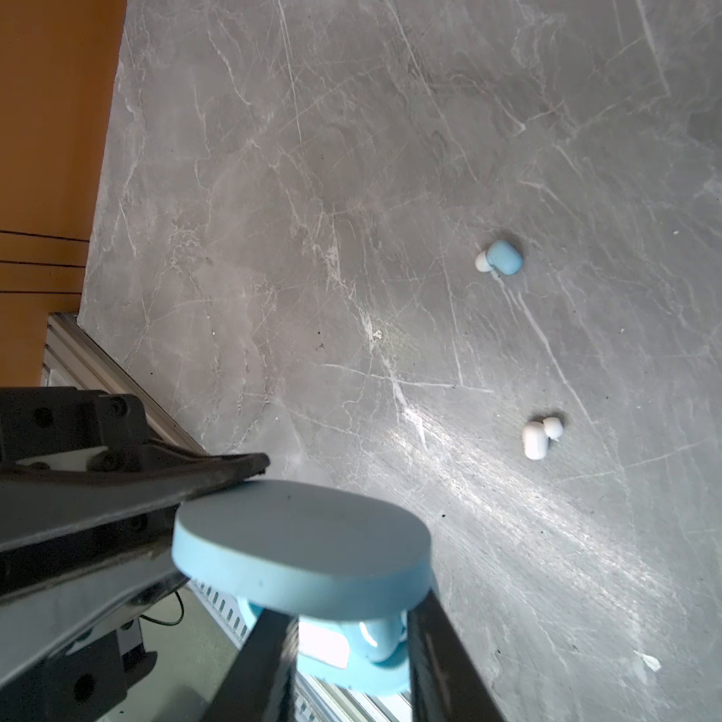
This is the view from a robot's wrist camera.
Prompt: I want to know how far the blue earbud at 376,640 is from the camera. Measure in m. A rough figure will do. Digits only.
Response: 0.10

